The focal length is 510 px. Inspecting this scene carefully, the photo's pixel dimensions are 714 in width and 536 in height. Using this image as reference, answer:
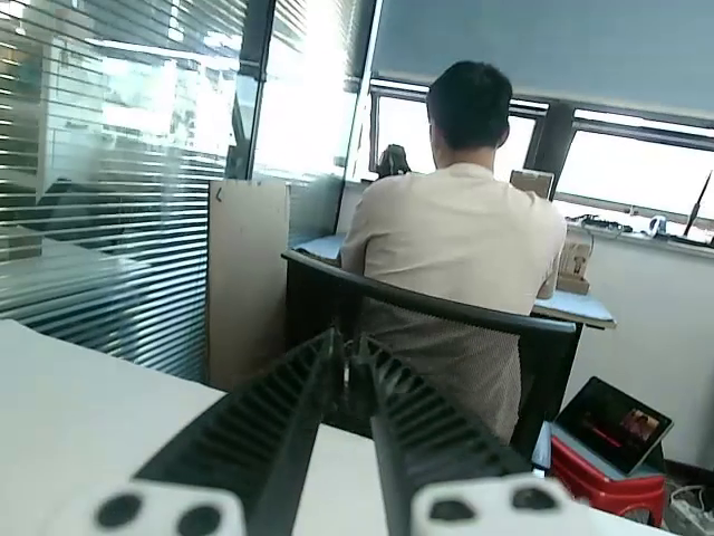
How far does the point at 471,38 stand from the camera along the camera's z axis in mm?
2018

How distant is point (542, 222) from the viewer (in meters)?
1.035

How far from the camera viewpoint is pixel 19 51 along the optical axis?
30.69 inches

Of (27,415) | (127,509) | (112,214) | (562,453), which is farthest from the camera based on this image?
(562,453)

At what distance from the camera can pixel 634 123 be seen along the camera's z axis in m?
2.002

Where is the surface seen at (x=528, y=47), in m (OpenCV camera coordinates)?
(0.685, -0.825, 1.967)

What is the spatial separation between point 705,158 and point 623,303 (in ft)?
2.133

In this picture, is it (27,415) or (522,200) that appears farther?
(522,200)

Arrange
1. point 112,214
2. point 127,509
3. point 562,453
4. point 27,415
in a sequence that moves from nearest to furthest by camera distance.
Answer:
point 127,509
point 27,415
point 112,214
point 562,453

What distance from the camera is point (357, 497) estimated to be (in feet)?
1.690

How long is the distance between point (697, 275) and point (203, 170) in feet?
6.388

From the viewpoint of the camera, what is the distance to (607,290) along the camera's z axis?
84.70 inches

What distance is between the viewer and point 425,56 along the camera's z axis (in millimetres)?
2076

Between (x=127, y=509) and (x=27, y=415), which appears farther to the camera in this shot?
(x=27, y=415)

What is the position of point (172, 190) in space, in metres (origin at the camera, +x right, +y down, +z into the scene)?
(-0.404, -0.159, 1.146)

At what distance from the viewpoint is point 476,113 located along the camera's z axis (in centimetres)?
101.0

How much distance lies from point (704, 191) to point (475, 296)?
5.196 ft

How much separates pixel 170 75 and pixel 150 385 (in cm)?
70.3

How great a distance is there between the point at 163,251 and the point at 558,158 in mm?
1607

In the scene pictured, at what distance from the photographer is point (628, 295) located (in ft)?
6.976

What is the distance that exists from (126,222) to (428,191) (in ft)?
2.040

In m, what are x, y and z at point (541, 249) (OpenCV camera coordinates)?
(0.388, -0.023, 1.032)

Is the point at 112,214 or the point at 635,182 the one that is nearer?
the point at 112,214
